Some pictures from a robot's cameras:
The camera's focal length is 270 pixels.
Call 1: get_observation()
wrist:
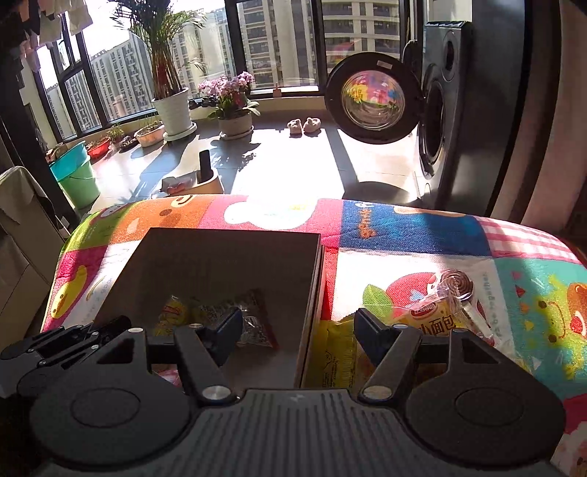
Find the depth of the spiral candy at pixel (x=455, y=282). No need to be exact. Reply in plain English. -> Roughly 25 centimeters.
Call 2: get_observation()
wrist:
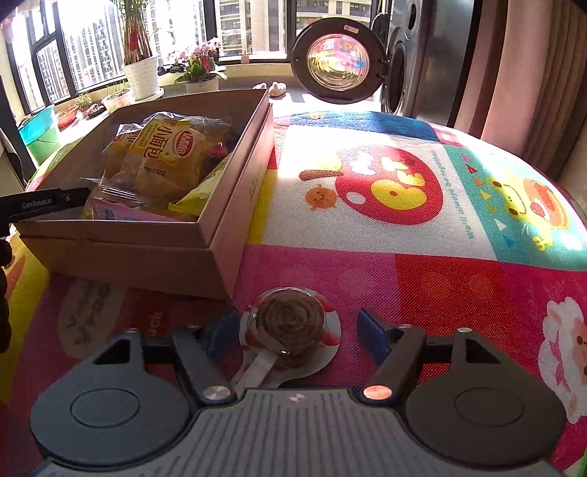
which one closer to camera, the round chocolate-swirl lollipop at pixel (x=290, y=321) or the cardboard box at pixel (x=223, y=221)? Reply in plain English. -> That would be the round chocolate-swirl lollipop.
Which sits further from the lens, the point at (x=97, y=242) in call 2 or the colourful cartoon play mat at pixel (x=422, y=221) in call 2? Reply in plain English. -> The colourful cartoon play mat at pixel (x=422, y=221) in call 2 is further.
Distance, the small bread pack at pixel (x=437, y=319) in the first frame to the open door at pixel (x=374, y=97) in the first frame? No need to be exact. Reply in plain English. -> 137 centimeters
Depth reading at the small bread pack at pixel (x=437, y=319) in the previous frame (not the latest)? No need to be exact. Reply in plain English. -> About 20 centimeters.
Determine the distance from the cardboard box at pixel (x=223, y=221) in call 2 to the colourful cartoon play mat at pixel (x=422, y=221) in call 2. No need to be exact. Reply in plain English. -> ~16 centimeters
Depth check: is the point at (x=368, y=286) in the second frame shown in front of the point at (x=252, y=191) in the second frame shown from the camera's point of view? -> yes
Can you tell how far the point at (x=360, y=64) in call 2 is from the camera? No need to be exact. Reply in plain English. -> That's 115 centimeters.
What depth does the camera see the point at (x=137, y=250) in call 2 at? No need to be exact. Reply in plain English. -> The depth is 14 centimeters.
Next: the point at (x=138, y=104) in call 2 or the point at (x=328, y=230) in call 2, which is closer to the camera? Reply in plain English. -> the point at (x=328, y=230) in call 2
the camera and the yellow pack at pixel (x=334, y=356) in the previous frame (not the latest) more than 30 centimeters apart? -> no
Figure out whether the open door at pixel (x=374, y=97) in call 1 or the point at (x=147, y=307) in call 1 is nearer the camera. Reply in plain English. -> That would be the point at (x=147, y=307) in call 1.
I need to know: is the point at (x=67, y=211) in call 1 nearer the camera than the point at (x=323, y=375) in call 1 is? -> no
